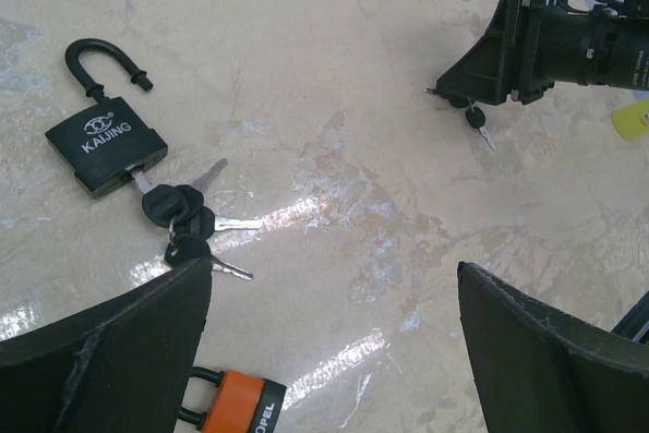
Query: To bring the orange padlock at (241, 419) within the gripper's grasp, should the gripper travel toward the camera image's right side?
Result: no
Query: An arrow in the image starts at the black padlock at (105, 141) and ends at the orange padlock at (241, 419). Ignoring vertical movement, which way does it point, left or right?
Result: right
Query: Cropping in from just one edge, from which edge, top or bottom, would the black padlock at (105, 141) survive longer than the orange padlock at (241, 419)?
Result: bottom
Query: Would a small leftward step of the gripper, as seen by the wrist camera, shrink its side-to-side gap to the key at (185, 248)?
Result: yes
